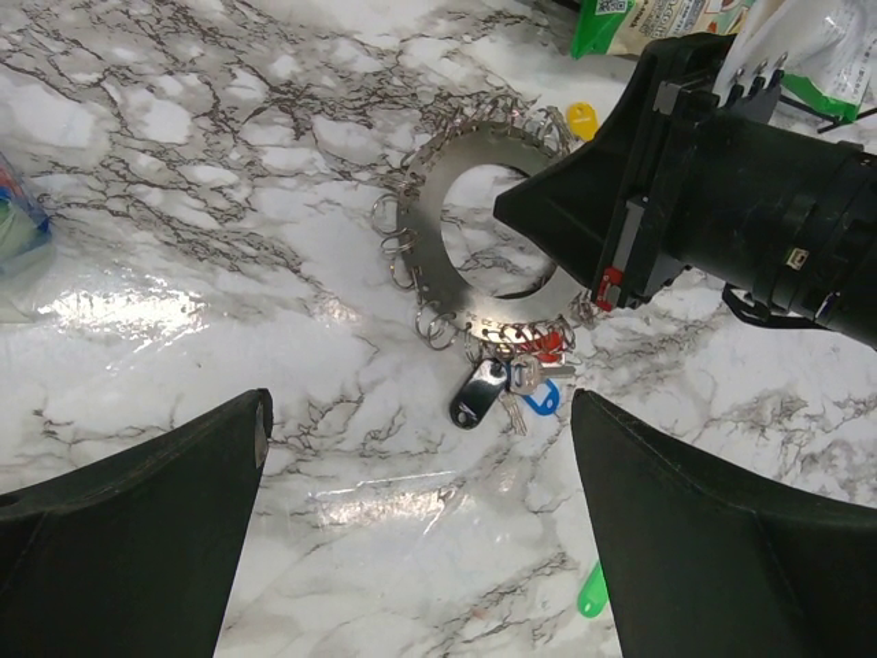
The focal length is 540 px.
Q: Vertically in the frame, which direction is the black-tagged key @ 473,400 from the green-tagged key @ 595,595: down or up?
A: up
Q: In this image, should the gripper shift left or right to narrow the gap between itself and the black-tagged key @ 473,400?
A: right
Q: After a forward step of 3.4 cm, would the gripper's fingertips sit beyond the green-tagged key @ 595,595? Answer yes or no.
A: yes
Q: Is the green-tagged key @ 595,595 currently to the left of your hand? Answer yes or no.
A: no
